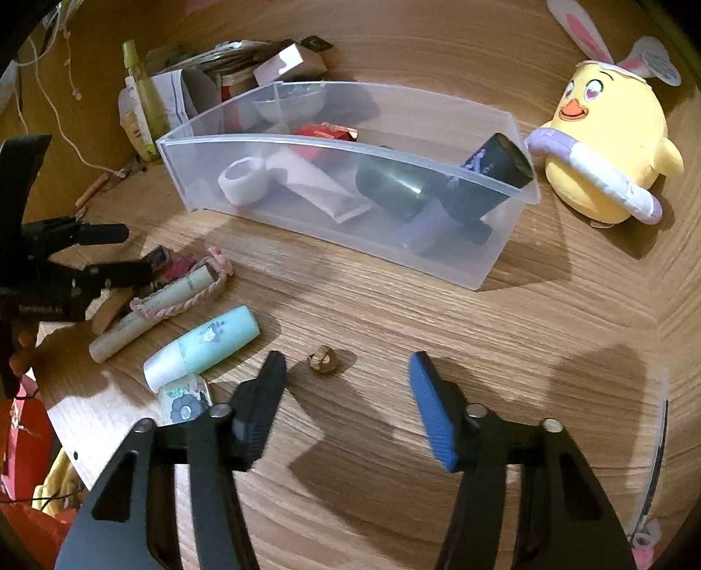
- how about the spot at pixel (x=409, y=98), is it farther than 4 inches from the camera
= Yes
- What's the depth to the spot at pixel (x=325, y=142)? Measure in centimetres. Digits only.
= 11.6
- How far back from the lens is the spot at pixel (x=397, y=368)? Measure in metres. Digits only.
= 0.127
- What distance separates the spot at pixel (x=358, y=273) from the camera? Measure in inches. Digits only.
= 6.5
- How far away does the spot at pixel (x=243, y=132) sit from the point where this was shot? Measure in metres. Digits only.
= 0.231
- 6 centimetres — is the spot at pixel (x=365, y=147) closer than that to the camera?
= No
